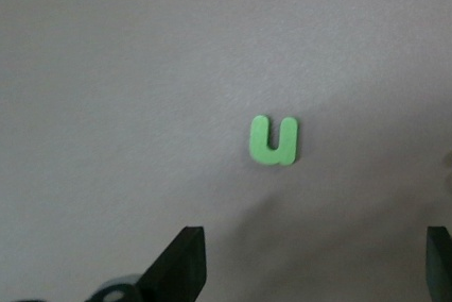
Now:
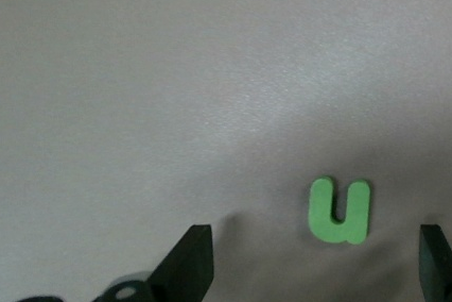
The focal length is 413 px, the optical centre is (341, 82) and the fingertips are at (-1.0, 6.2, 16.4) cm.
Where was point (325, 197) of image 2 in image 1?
[262, 130]
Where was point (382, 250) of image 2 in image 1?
[308, 172]
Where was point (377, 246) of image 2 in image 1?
[303, 168]
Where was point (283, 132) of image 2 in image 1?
[231, 81]
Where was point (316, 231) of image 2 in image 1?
[255, 155]
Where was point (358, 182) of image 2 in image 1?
[288, 118]
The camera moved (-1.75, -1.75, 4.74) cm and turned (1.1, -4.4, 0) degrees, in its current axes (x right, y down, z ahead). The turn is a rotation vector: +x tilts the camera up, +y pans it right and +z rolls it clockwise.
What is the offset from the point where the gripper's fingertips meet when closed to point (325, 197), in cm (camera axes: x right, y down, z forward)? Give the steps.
In image 1: (262, 130)
Lens distortion: small
With the camera's turn undone = (262, 130) rotated by (-1.1, 4.4, 0) degrees = (294, 137)
Shift in y = 137 - 197 = -60 px
Pixels from centre = 137 - 82 = 55 px
Depth = (focal length × move down - pixels from centre × move ahead) / shift = (413 × (-1.75) - 55 × 4.74) / (-60) = (-722.75 - 260.7) / (-60) = -983.45 / (-60) = 16.4 cm
Right of the camera = (x - centre x) × depth / focal length = (325 - 341) × 16.4 / 413 = -0.6 cm
Down from the camera = (y - centre y) × depth / focal length = (197 - 82) × 16.4 / 413 = 4.6 cm
Offset = (right, down, depth) - fingertips = (-0.6, 4.6, 16.4) - (-1.0, 6.2, 16.4) = (0.4, -1.6, 0.0) cm
If I closed now, would that point be between the fingertips? maybe
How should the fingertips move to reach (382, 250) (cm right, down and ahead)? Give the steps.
In image 1: (308, 172)
Lens distortion: small
With the camera's turn undone = (308, 172) rotated by (-1.1, 4.4, 0) degrees = (340, 180)
Shift in y = 180 - 250 = -70 px
Pixels from centre = 180 - 82 = 98 px
Depth = (focal length × move down - pixels from centre × move ahead) / shift = (413 × (-1.75) - 98 × 4.74) / (-70) = (-722.75 - 464.52) / (-70) = -1187.27 / (-70) = 17.0 cm
Right of the camera = (x - centre x) × depth / focal length = (382 - 341) × 17.0 / 413 = 1.7 cm
Down from the camera = (y - centre y) × depth / focal length = (250 - 82) × 17.0 / 413 = 6.9 cm
Offset = (right, down, depth) - fingertips = (1.7, 6.9, 17.0) - (-1.0, 6.2, 16.4) = (2.7, 0.7, 0.6) cm
If I closed now, would that point be between the fingertips? maybe
